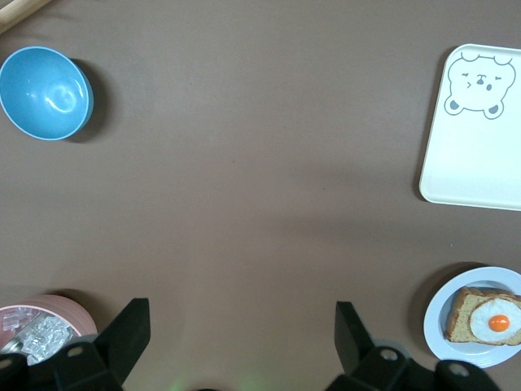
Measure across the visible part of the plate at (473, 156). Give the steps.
Actual size ≈ 27.0 cm
Edge pixels: (469, 205), (483, 46)
Size in the image = √((483 − 469)² + (205 − 46)²) = 160 px
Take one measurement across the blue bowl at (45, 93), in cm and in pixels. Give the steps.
Actual size ≈ 13.3 cm
Edge pixels: (14, 123), (73, 64)
Size in the image = √((73 − 14)² + (123 − 64)²) = 83 px
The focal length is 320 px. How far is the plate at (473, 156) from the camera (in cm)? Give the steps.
Distance from the camera = focal length × actual size / size in the image = 320 × 27.0 / 160 = 54.0 cm
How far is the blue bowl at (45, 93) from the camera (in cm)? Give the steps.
Distance from the camera = focal length × actual size / size in the image = 320 × 13.3 / 83 = 51.3 cm
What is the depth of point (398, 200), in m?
0.574
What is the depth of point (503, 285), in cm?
58.9
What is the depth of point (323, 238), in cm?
58.7
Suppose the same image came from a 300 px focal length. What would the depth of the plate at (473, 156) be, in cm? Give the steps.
Distance from the camera = focal length × actual size / size in the image = 300 × 27.0 / 160 = 50.6 cm
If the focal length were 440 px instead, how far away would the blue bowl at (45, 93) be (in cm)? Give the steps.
Distance from the camera = focal length × actual size / size in the image = 440 × 13.3 / 83 = 70.5 cm
